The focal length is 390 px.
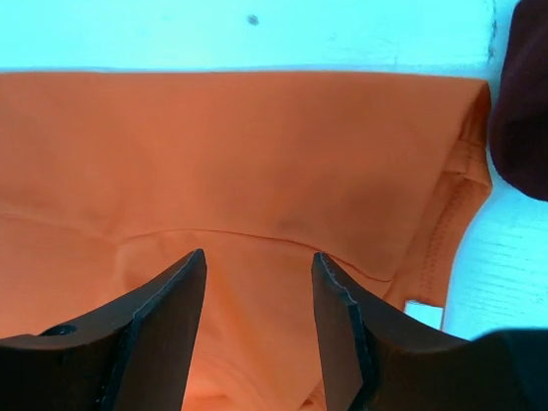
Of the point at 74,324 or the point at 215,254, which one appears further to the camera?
the point at 215,254

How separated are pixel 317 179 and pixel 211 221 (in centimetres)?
7.0

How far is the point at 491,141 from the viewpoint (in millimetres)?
148

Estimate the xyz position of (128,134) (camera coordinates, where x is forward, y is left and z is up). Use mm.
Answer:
(243, 91, 44)

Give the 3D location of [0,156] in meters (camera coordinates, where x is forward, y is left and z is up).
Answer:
(0.299, 0.212, 0.038)

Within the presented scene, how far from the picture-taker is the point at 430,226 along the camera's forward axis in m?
0.184

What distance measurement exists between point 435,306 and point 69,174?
0.818 ft

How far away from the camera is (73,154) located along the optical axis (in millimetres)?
269

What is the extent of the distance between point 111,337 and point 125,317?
0.58 inches

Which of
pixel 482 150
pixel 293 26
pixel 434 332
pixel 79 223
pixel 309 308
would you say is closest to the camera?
pixel 434 332

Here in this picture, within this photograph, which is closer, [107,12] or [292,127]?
[292,127]

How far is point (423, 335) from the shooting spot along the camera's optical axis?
74 millimetres

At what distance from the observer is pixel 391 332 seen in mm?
75

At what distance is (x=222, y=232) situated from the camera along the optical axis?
22.7cm

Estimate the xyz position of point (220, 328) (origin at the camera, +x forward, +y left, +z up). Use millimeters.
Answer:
(233, 32, -74)

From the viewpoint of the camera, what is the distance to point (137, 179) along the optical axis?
24.7 centimetres

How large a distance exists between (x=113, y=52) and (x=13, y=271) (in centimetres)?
21.3

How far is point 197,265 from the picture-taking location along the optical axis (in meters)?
0.134

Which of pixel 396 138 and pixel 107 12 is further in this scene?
pixel 107 12

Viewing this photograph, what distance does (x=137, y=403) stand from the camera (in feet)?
0.245

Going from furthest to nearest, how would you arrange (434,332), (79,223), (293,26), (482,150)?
(79,223)
(293,26)
(482,150)
(434,332)

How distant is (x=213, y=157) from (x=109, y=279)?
0.133m

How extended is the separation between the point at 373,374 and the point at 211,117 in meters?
0.178
